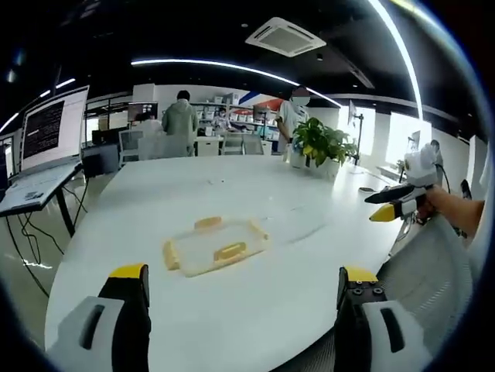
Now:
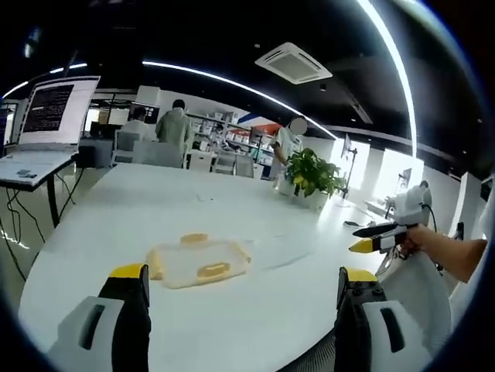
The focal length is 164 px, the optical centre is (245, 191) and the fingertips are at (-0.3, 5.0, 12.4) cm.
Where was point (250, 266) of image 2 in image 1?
[267, 243]
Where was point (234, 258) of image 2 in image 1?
[250, 237]
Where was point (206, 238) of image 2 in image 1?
[220, 221]
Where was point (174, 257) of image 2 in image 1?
[189, 245]
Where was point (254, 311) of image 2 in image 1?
[274, 289]
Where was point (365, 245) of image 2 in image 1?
[386, 212]
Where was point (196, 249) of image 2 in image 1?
[211, 234]
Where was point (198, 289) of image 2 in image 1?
[215, 273]
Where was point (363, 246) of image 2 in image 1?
[384, 214]
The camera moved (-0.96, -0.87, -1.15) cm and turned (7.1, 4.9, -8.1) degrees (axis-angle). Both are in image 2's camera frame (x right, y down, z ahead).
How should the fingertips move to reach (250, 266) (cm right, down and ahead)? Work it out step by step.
Match in image 1: (267, 243)
Lens distortion: small
With the camera's turn undone = (267, 243) rotated by (-7.1, -4.9, 8.1) degrees = (244, 268)
Parallax in x = 244 - 250 = -6 px, too small to triangulate
Depth by eye ~ 31.6 cm
Right of the camera ~ 1.0 cm
Down from the camera ~ 15.6 cm
From the fingertips = (right, down, depth) - fingertips = (1.0, 15.6, 31.6) - (-0.3, 5.0, 12.4) = (1.3, 10.6, 19.2) cm
Would closing now pinch that exact spot? no
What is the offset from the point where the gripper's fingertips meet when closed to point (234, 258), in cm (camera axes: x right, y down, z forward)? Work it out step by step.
Match in image 1: (250, 237)
Lens distortion: small
With the camera's turn undone = (250, 237) rotated by (-7.1, -4.9, 8.1) degrees = (228, 259)
Parallax in x = 228 - 234 = -6 px, too small to triangulate
Depth by eye ~ 33.1 cm
Right of the camera ~ -2.3 cm
Down from the camera ~ 14.3 cm
From the fingertips = (right, down, depth) - fingertips = (-2.3, 14.3, 33.1) - (-0.3, 5.0, 12.4) = (-2.0, 9.3, 20.7) cm
Would closing now pinch that exact spot? no
